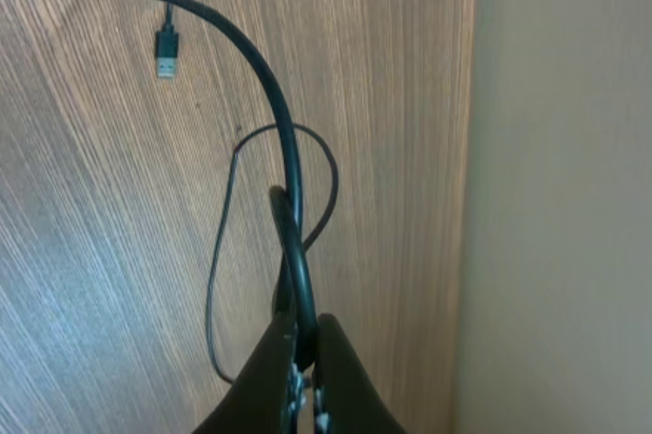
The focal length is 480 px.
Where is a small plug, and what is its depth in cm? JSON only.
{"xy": [166, 37], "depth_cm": 32.2}
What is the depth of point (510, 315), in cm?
61.2
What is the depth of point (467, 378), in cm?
75.2
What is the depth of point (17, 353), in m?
0.35
